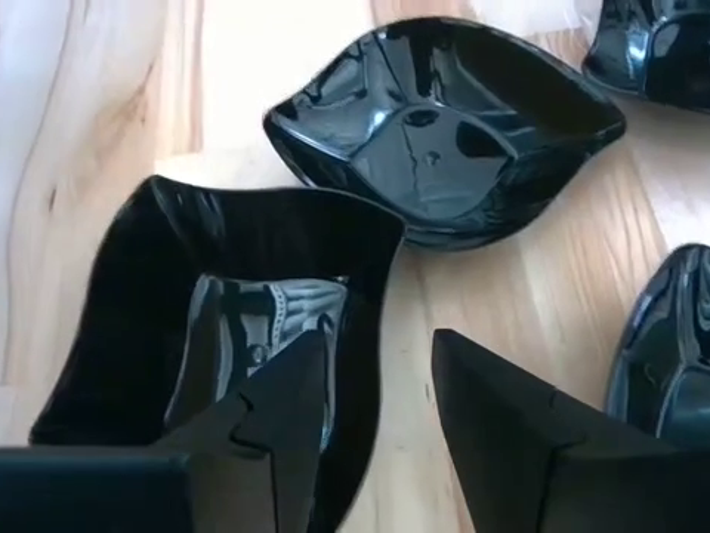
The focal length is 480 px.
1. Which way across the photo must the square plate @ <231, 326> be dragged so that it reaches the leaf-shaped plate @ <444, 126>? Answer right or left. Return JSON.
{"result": "right"}
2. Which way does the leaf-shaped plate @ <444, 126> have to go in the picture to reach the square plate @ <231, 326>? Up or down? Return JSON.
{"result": "down"}
